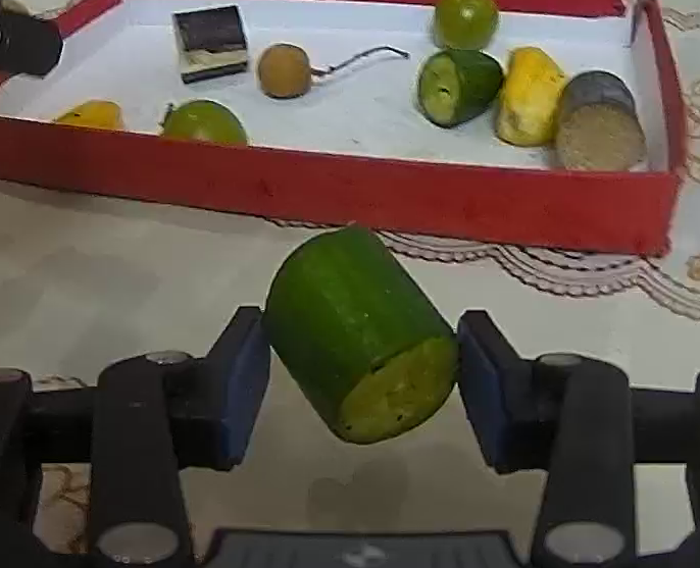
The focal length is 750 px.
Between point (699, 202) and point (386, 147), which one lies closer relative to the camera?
point (699, 202)

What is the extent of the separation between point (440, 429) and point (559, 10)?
10.85 inches

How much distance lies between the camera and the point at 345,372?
131 millimetres

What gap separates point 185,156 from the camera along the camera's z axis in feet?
0.906

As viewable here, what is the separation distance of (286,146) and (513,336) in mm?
144

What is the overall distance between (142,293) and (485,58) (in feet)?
0.596

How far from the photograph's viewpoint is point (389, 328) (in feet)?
0.432

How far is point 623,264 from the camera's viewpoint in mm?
258

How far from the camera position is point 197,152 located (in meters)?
0.273

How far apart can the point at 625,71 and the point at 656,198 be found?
0.506ft

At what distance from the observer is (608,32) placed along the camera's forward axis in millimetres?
386

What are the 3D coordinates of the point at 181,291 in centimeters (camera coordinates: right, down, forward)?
(-5.8, 0.3, 26.0)

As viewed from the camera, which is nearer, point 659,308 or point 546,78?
point 659,308

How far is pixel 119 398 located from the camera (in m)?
0.086

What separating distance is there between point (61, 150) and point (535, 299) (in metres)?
0.194

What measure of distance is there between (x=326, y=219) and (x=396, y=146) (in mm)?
64

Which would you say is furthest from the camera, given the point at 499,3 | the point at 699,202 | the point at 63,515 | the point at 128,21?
the point at 128,21

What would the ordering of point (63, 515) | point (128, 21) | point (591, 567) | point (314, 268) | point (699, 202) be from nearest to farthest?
point (591, 567) < point (314, 268) < point (63, 515) < point (699, 202) < point (128, 21)

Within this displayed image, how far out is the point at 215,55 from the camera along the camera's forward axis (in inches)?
14.38

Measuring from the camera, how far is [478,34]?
0.377m

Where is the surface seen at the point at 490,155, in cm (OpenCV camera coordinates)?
(5.9, -5.4, 31.6)

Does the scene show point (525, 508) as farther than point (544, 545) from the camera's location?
Yes

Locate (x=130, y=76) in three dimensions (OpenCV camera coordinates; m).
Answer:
(-0.121, -0.110, 0.393)
